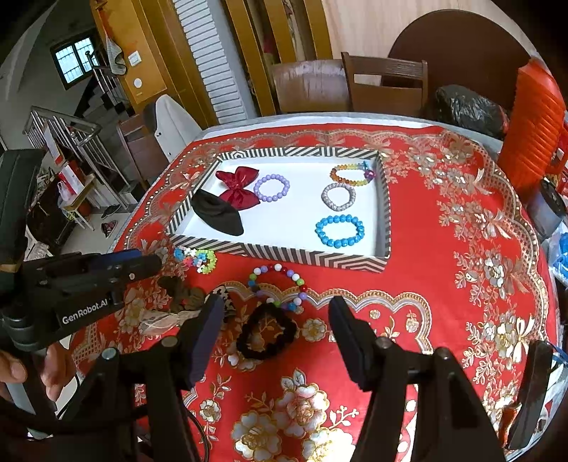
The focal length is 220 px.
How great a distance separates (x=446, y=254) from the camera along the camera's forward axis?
0.23 m

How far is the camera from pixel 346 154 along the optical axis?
0.36 m

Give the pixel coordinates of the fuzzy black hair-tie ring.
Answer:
(266,332)

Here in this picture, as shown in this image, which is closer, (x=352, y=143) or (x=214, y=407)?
(x=214, y=407)

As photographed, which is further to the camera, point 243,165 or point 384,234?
point 243,165

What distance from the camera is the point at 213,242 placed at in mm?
293

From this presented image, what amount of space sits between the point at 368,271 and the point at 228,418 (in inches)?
9.50

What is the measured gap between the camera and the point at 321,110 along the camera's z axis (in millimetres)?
897

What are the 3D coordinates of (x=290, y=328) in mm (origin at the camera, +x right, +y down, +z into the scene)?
(18, 95, 228)

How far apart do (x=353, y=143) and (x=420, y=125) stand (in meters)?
0.25

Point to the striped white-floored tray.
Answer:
(312, 258)

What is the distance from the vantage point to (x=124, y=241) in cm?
40.1

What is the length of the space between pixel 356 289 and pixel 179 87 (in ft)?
4.20

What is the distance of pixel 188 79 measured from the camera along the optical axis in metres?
0.88

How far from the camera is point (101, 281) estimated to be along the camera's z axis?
10.0cm

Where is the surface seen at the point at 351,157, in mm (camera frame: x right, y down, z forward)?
(143, -158, 362)

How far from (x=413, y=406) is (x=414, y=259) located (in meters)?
0.18

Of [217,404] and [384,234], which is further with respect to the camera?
[384,234]

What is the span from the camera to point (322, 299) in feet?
0.80
